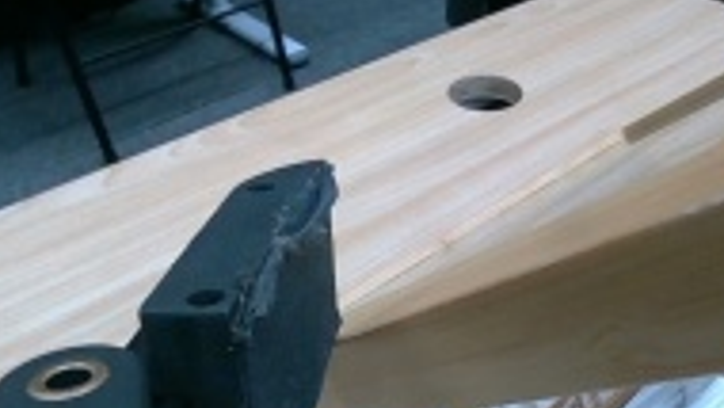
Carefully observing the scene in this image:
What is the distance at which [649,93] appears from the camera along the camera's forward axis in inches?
21.22

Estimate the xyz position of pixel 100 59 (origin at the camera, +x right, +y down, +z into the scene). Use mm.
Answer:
(-619, -349, 2147)

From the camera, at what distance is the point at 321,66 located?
6.973ft

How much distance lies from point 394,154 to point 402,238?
3.16 inches

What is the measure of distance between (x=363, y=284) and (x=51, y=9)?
4.585ft

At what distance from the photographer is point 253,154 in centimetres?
50.6

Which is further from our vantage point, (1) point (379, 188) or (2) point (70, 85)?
(2) point (70, 85)

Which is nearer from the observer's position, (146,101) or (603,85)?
(603,85)

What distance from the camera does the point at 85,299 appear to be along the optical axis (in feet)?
1.348

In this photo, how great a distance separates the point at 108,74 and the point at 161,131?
0.322 m

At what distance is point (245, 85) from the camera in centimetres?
202.2

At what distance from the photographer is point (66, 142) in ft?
6.094

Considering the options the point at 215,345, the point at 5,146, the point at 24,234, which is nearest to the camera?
the point at 215,345

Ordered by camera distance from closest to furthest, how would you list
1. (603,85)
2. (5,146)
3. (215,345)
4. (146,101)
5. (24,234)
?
(215,345) < (24,234) < (603,85) < (5,146) < (146,101)

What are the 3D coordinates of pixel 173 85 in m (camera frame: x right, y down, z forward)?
(-0.430, -0.275, 2.046)

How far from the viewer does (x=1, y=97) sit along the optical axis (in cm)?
203.1

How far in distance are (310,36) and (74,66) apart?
0.757 m

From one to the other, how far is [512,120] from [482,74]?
6.4cm

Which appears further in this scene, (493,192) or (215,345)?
(493,192)

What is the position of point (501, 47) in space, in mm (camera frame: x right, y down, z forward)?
(103, -114, 601)

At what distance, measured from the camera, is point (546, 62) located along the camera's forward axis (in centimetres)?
57.9

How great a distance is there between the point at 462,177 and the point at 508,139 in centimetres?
5.0

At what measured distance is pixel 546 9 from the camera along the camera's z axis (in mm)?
654
